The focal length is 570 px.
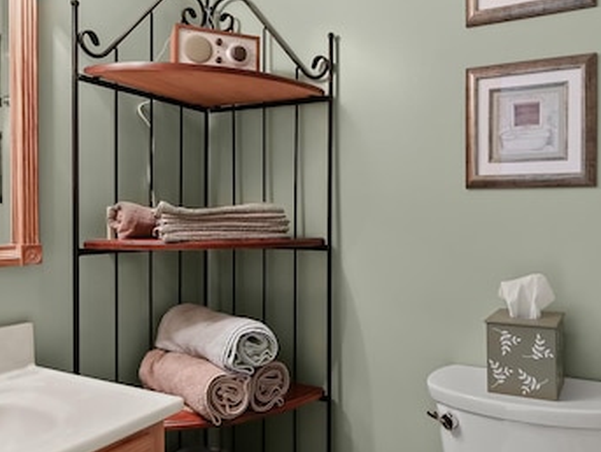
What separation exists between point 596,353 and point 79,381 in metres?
1.17

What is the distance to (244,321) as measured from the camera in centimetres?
147

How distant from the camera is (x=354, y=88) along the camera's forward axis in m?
1.62

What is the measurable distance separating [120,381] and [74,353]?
18 centimetres

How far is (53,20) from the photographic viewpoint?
1.48 m

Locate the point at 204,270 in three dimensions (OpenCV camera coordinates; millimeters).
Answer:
(-306, 146, 1900)

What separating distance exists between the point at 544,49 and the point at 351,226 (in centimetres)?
69

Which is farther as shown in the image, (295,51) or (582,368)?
(295,51)

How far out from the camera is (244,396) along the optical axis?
1.42 meters

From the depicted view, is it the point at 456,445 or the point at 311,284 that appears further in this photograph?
the point at 311,284

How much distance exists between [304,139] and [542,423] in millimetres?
1018

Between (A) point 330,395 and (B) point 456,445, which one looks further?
(A) point 330,395

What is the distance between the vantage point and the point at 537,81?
4.36ft

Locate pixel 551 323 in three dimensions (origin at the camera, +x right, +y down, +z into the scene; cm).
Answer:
(55, 21, 119)

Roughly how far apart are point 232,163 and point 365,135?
0.49 m

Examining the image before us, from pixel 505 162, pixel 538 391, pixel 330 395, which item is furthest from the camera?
pixel 330 395

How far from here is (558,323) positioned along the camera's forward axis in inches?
46.4

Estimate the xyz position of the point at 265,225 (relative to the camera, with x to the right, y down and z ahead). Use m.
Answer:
(-0.09, 0.00, 1.55)

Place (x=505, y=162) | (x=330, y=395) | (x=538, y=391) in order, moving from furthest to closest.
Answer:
(x=330, y=395) > (x=505, y=162) > (x=538, y=391)

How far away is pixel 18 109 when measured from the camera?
1.39 metres

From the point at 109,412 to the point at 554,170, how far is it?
1090 millimetres

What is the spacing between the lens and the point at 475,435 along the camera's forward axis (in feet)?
4.04

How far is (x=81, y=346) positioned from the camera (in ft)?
5.09
